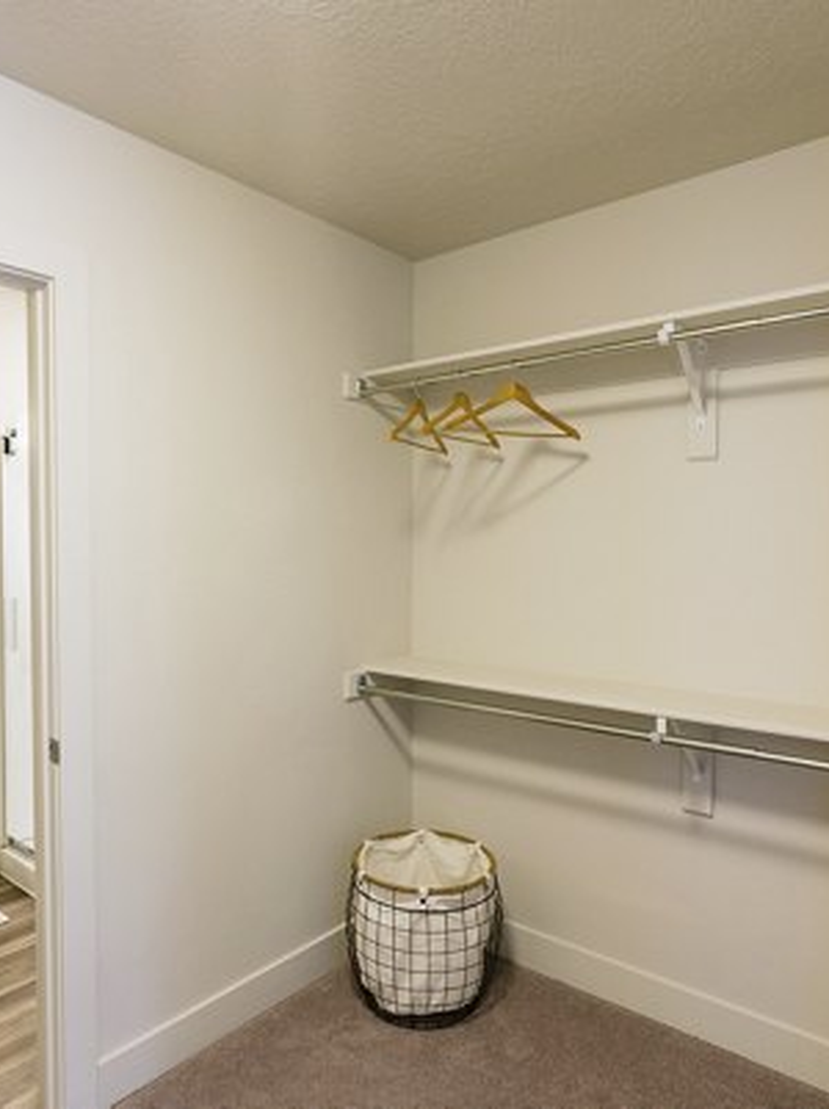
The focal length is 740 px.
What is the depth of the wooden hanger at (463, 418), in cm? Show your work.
Endpoints: (435, 435), (497, 435)
Physical span ≈ 19.6 cm
Apparent span = 497 - 435 = 62 px
Distance from the camera = focal length * physical span / apparent span = 740 * 19.6 / 62 = 233.9 cm
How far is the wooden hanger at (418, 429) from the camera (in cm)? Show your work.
Endpoints: (389, 438), (443, 439)
Physical span ≈ 18.7 cm
Apparent span = sqrt((443 - 389)^2 + (439 - 438)^2) = 54 px
Distance from the camera = focal length * physical span / apparent span = 740 * 18.7 / 54 = 256.3 cm
